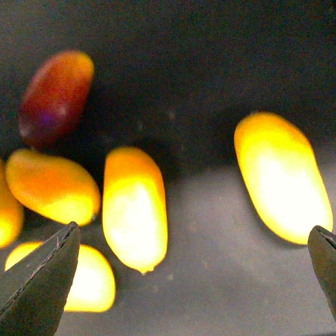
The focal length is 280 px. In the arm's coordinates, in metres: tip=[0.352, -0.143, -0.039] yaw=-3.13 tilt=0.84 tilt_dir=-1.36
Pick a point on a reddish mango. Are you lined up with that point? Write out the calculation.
Reddish mango: pixel (55, 86)
Spot straight below the gripper: (216, 248)
Error right in the image: about -0.163 m
Error up in the image: about 0.164 m
Image right, in the arm's axes = (cos(yaw), sin(yaw)) = (cos(-3.13), sin(-3.13)) = (-1.000, -0.012)
Image up, in the arm's axes = (-sin(yaw), cos(yaw)) = (0.012, -1.000)
Move = error right * image right + error up * image up = -0.163 * (-1.000, -0.012) + 0.164 * (0.012, -1.000) = (0.165, -0.162) m
New position = tip + move = (0.352, -0.143) + (0.165, -0.162) = (0.517, -0.305) m
Length of the move = sqrt(0.165^2 + (-0.162)^2) = 0.231 m
Lined up (within 0.02 m)? 0.231 >= 0.02, so no
